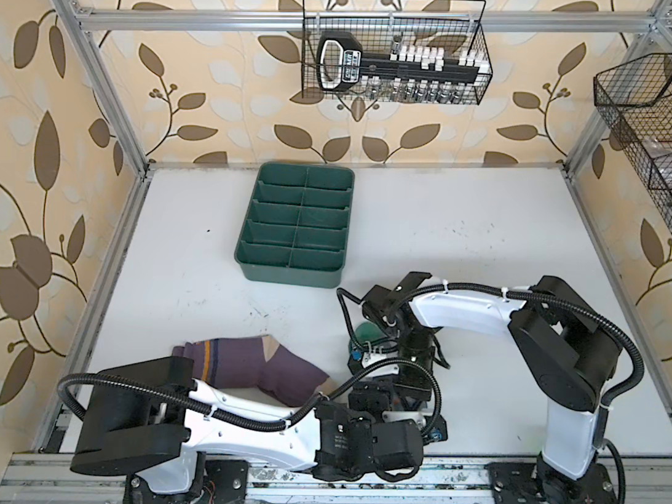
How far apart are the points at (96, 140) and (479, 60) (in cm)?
85.6
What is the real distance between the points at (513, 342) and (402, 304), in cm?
18.6
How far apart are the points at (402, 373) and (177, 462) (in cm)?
45.0
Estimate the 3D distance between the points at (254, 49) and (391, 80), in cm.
32.7
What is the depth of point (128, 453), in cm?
41.3
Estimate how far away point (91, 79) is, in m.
1.02
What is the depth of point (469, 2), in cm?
91.7
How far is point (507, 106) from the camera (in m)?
1.12
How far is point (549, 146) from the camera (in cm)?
120.9
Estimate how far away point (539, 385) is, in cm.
51.8
